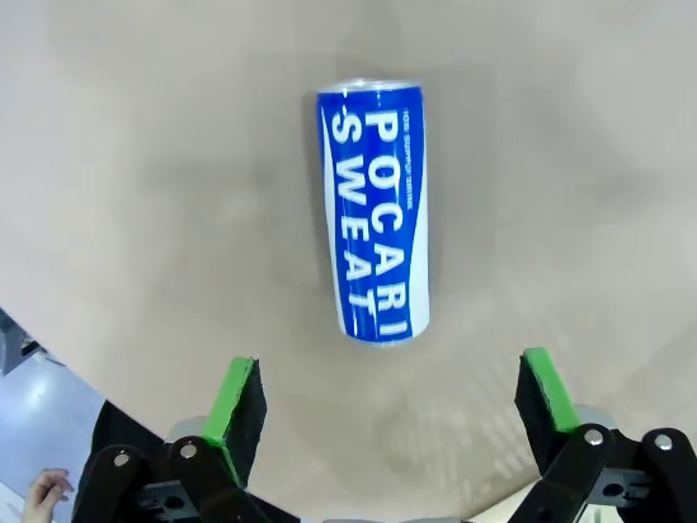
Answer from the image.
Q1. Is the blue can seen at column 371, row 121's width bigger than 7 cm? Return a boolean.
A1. False

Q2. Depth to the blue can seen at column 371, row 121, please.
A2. Somewhere near 19.3 cm.

